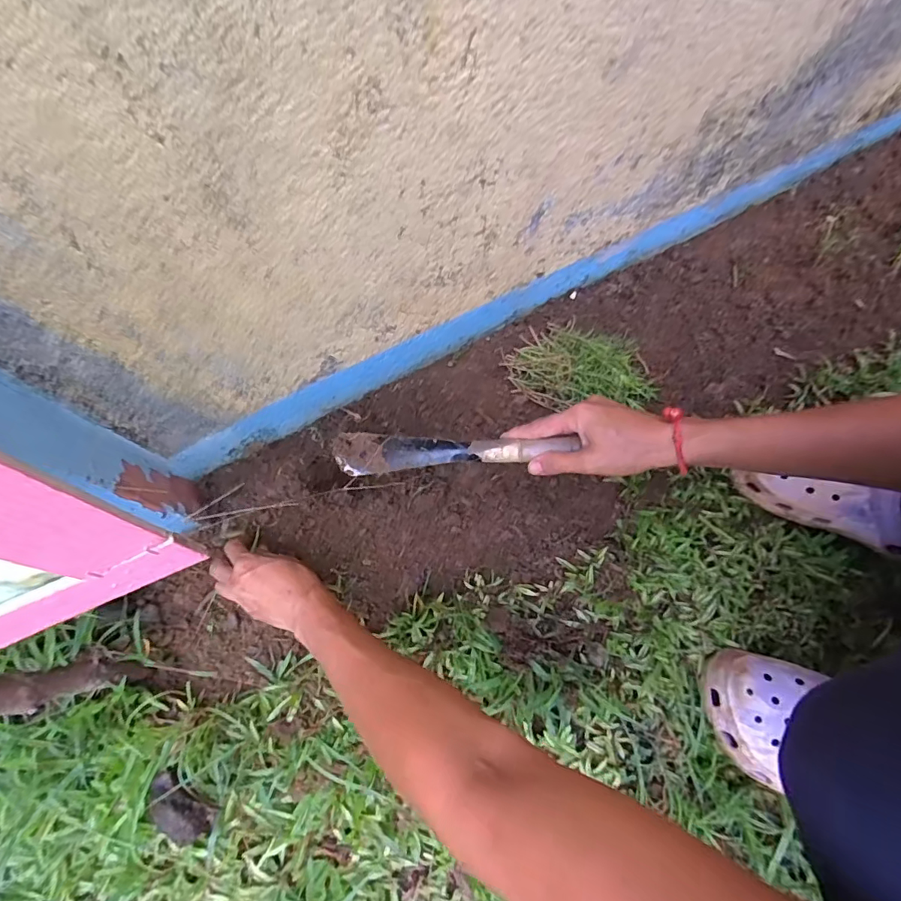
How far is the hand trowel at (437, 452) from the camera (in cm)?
48.1
